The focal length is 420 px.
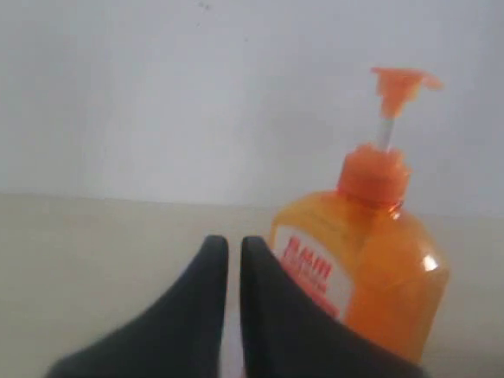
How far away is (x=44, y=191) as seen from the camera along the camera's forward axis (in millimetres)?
665

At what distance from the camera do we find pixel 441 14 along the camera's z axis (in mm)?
652

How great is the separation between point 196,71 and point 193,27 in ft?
0.203

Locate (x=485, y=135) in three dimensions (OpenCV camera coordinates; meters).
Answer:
(0.407, -0.094, 0.755)

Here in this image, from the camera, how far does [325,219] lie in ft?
0.776

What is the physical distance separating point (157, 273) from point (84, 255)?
0.323 ft

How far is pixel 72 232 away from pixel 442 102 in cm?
61.0

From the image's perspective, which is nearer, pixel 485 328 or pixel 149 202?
pixel 485 328

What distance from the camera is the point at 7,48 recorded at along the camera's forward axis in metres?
0.569

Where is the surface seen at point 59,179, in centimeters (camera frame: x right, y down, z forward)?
(-30.0, -1.5, 66.0)

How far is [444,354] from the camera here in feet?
1.509

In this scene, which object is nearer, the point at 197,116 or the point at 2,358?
the point at 2,358

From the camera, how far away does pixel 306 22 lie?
62.3cm

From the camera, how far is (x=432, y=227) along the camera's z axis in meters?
0.761

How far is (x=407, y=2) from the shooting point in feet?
2.086

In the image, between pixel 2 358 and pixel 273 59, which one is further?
pixel 273 59

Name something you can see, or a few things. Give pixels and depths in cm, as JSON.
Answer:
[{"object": "soap bottle", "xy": [373, 256], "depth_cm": 22.2}]

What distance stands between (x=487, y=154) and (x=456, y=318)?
372 millimetres
